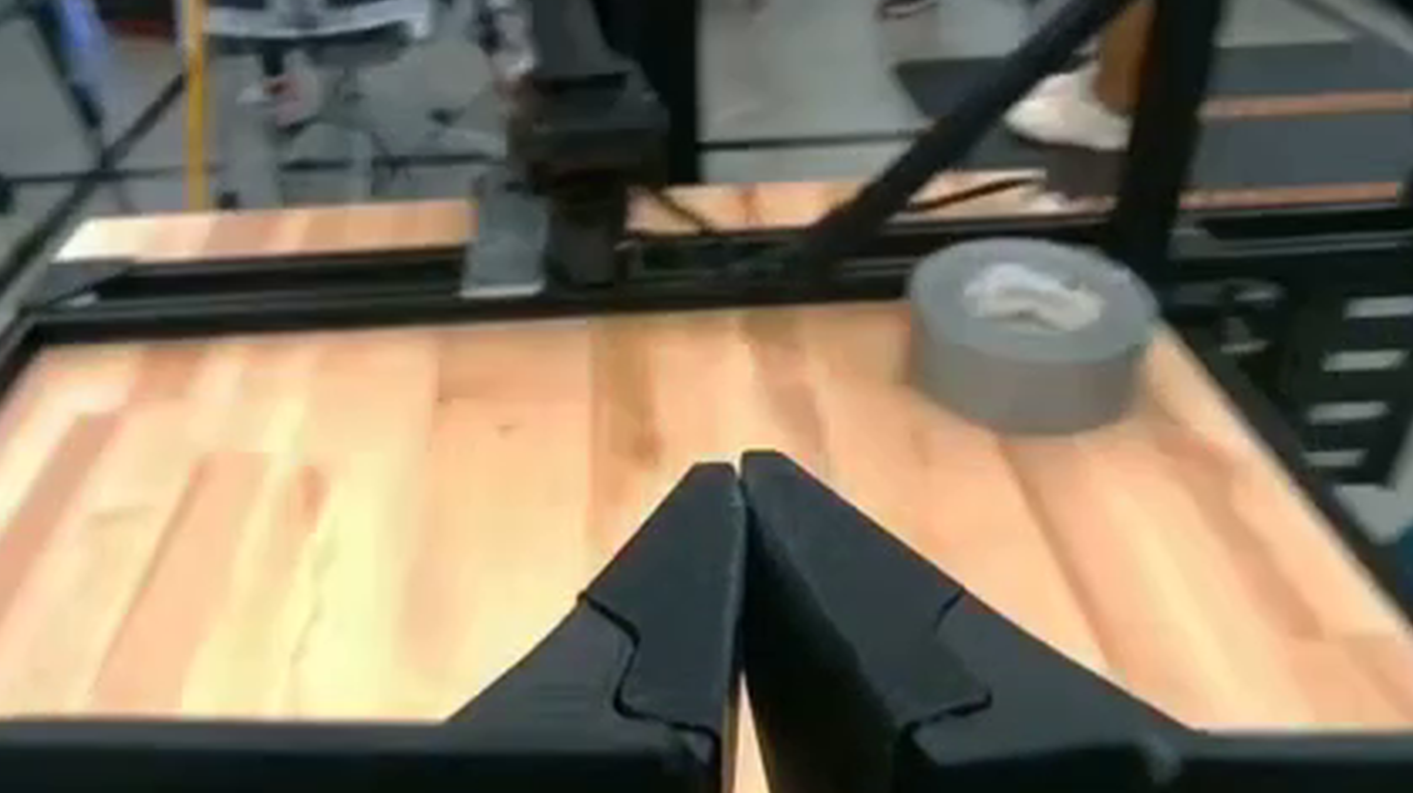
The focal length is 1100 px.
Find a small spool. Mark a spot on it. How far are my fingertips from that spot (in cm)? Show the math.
Where the fingertips would meet: pixel (751, 504), depth: about 11.0 cm
Small spool: pixel (989, 352), depth: about 59.3 cm
Forward = object depth - fingertip depth = 59.3 - 11.0 = 48.3 cm
Right of the fingertips: about 17.4 cm
Down from the fingertips: about 0.2 cm
Distance = sqrt(forward^2 + right^2 + down^2) = sqrt(48.3^2 + 17.4^2 + 0.2^2) = 51.3 cm
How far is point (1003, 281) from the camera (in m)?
0.67
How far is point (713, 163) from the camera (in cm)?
263.5
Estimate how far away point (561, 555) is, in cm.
54.0
